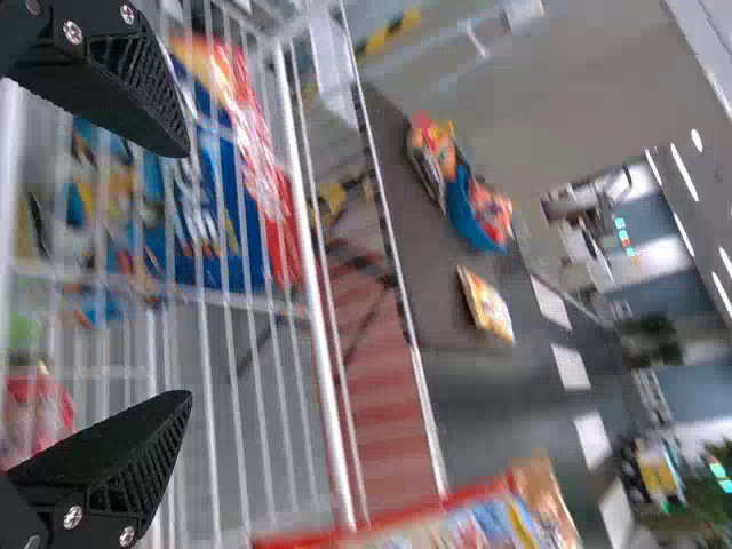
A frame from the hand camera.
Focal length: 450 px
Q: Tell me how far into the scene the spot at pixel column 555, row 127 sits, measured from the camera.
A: 164 centimeters
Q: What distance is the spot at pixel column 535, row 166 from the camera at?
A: 180 centimeters
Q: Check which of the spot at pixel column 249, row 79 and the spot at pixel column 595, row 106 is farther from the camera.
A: the spot at pixel column 595, row 106
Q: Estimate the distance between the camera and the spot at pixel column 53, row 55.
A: 10 centimeters
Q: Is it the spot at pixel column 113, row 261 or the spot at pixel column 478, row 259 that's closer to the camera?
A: the spot at pixel column 113, row 261
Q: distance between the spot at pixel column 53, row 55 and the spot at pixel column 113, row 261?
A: 36 centimeters
